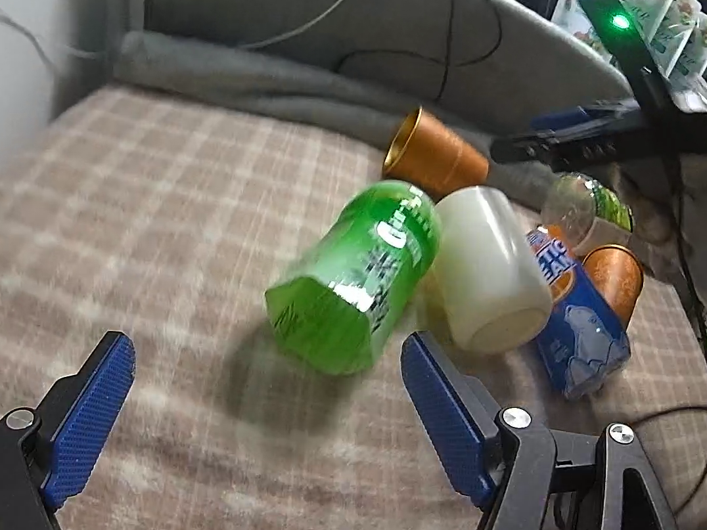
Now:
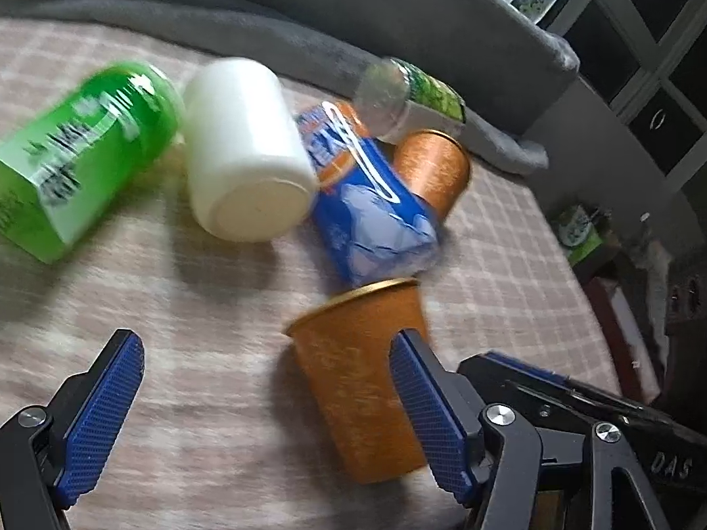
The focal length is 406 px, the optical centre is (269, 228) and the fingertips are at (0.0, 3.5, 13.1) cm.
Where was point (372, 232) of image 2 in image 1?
[589, 347]
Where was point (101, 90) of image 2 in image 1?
[389, 216]
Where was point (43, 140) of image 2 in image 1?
[358, 265]
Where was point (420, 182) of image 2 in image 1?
[611, 297]
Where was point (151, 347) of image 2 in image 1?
[419, 451]
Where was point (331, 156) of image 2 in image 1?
[552, 277]
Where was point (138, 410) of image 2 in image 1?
[412, 506]
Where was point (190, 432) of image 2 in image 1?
[450, 522]
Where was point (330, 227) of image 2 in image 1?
[552, 342]
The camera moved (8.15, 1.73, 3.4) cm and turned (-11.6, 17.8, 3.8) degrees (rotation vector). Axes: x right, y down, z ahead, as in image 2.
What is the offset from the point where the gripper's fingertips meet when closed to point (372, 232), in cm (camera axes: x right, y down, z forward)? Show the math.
In image 1: (589, 347)
Lens distortion: too large to triangulate
Estimated depth ≈ 22.4 cm
Right of the camera = (x - centre x) × depth / focal length = (372 - 269) × 22.4 / 406 = 5.7 cm
Down from the camera = (y - centre y) × depth / focal length = (232 - 228) × 22.4 / 406 = 0.2 cm
Offset = (right, down, depth) - fingertips = (5.7, 0.2, 22.4) - (0.0, 3.5, 13.1) = (5.7, -3.3, 9.3) cm
Between the fingers? no
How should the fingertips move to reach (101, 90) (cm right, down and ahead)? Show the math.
In image 1: (389, 216)
Lens distortion: too large to triangulate
Estimated depth ≈ 18.9 cm
Right of the camera ≈ -8.7 cm
Down from the camera ≈ -7.2 cm
Offset = (right, down, depth) - fingertips = (-8.7, -7.2, 18.9) - (0.0, 3.5, 13.1) = (-8.7, -10.7, 5.8) cm
Between the fingers? no
